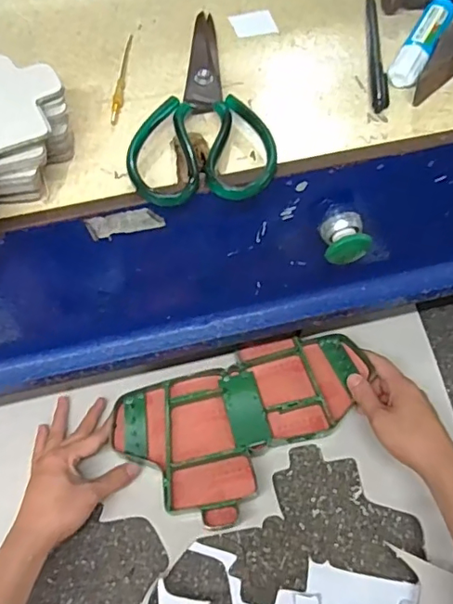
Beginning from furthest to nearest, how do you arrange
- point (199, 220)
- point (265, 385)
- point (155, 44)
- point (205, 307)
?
1. point (265, 385)
2. point (205, 307)
3. point (155, 44)
4. point (199, 220)

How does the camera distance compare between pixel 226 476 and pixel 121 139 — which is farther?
pixel 226 476

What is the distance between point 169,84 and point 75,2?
143 mm

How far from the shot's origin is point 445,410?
2.024 ft

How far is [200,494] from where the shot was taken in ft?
1.845

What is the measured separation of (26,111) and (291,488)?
1.481ft

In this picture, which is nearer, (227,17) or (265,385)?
(227,17)

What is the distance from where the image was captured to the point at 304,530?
575mm

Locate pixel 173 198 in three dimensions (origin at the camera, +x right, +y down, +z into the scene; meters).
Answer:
(-0.037, -0.071, 0.374)

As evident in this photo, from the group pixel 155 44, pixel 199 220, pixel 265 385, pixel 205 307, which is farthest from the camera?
pixel 265 385

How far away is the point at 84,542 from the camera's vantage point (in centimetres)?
57.4

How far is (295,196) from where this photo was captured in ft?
1.326

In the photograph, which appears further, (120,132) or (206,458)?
(206,458)

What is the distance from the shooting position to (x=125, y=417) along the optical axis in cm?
59.8

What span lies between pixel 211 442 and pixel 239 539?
10.4cm

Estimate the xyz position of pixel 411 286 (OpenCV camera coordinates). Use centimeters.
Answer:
(19.0, -1.6, 55.9)

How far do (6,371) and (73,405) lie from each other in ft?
0.422

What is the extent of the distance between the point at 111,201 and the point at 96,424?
327 millimetres

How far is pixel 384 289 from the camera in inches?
22.03

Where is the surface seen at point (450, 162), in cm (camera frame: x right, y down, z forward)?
(17.0, -10.6, 41.4)

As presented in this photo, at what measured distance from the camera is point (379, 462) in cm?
59.8

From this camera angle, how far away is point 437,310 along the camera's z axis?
68.8 centimetres

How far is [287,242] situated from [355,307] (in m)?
0.140
